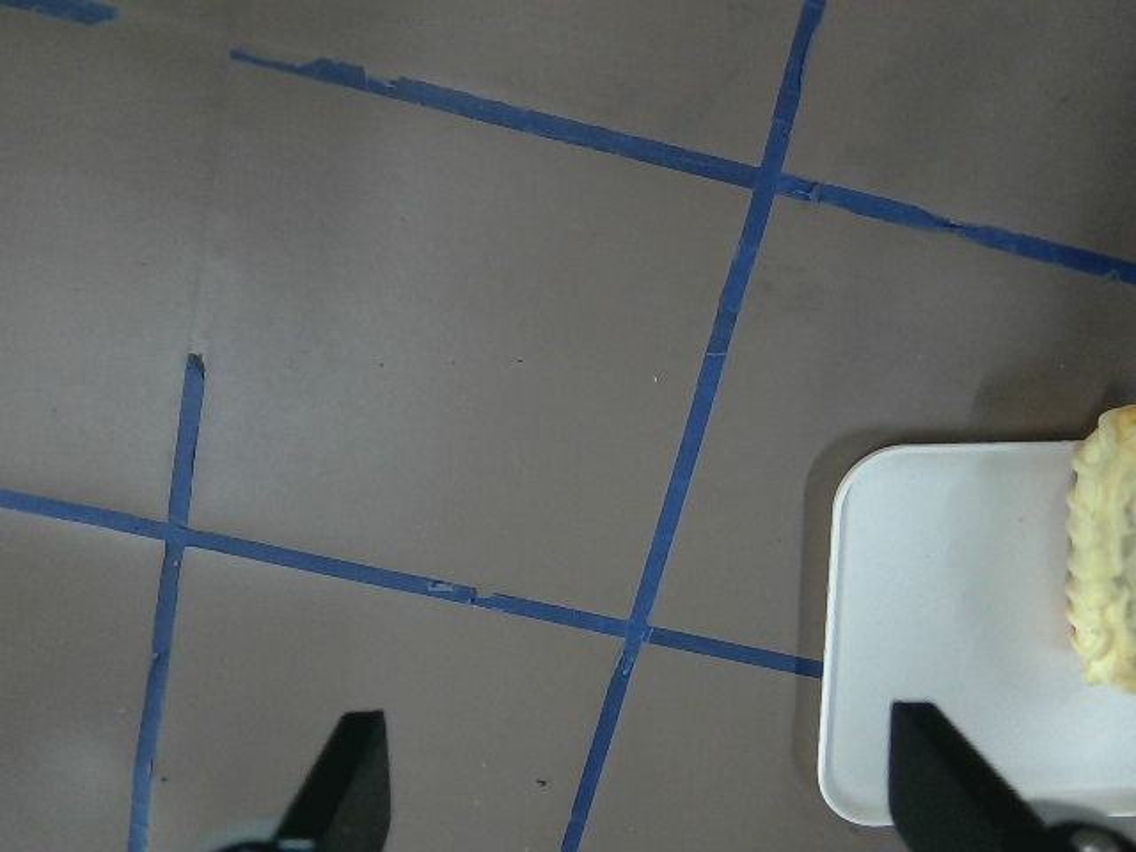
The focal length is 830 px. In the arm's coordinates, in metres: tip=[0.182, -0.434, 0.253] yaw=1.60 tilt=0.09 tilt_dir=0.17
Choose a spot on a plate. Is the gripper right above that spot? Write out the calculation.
Plate: at (948, 531)
Spot straight below the gripper: (589, 441)
Gap right in the picture ≈ 0.184 m
Gap up in the picture ≈ -0.052 m
Picture right, in the arm's axes = (cos(yaw), sin(yaw)) = (cos(1.60), sin(1.60)) = (-0.029, 1.000)
Picture up, in the arm's axes = (-sin(yaw), cos(yaw)) = (-1.000, -0.029)
Move = gap right × picture right + gap up × picture up = 0.184 × (-0.029, 1.000) + (-0.052) × (-1.000, -0.029) = (0.047, 0.186) m
New position = tip + move = (0.182, -0.434) + (0.047, 0.186) = (0.229, -0.248) m
Distance to move = √(0.047² + 0.186²) = 0.192 m
Lined up (within 0.02 m)? 0.192 ≥ 0.02, so no
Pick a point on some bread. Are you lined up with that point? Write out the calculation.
Bread: at (1103, 497)
Spot straight below the gripper: (589, 441)
Gap right in the picture ≈ 0.237 m
Gap up in the picture ≈ -0.025 m
Picture right, in the arm's axes = (cos(yaw), sin(yaw)) = (cos(1.60), sin(1.60)) = (-0.029, 1.000)
Picture up, in the arm's axes = (-sin(yaw), cos(yaw)) = (-1.000, -0.029)
Move = gap right × picture right + gap up × picture up = 0.237 × (-0.029, 1.000) + (-0.025) × (-1.000, -0.029) = (0.018, 0.238) m
New position = tip + move = (0.182, -0.434) + (0.018, 0.238) = (0.200, -0.196) m
Distance to move = √(0.018² + 0.238²) = 0.239 m
Lined up (within 0.02 m)? 0.239 ≥ 0.02, so no
